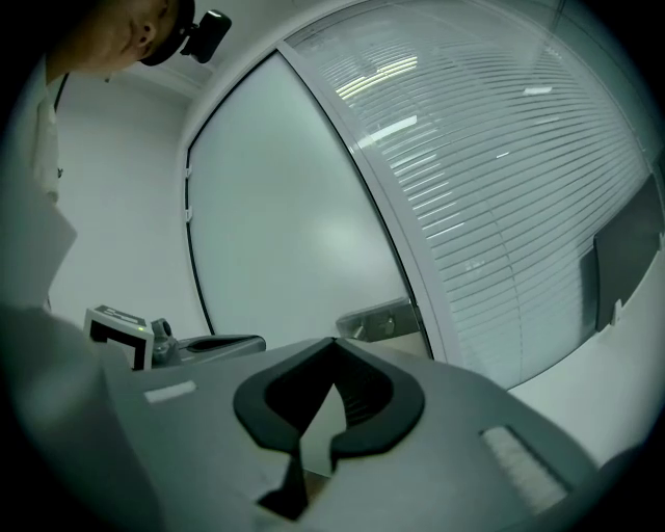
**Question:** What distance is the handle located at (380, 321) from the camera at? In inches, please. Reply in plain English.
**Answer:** The depth is 12.1 inches.

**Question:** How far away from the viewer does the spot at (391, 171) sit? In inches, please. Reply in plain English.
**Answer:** It's 10.5 inches away.

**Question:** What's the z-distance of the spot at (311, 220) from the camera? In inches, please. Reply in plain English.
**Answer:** 14.8 inches or so.

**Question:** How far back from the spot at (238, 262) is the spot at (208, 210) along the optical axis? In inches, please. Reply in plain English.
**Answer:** My estimate is 3.4 inches.

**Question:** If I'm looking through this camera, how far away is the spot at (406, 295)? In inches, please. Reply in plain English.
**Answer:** The camera is 11.8 inches from the spot at (406, 295).

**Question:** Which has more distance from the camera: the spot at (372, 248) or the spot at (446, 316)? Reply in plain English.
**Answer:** The spot at (372, 248), by depth.

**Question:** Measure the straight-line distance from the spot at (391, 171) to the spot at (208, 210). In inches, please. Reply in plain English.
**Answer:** Around 30.2 inches, point to point.

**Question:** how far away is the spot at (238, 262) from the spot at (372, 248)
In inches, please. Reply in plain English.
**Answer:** ~18.0 inches

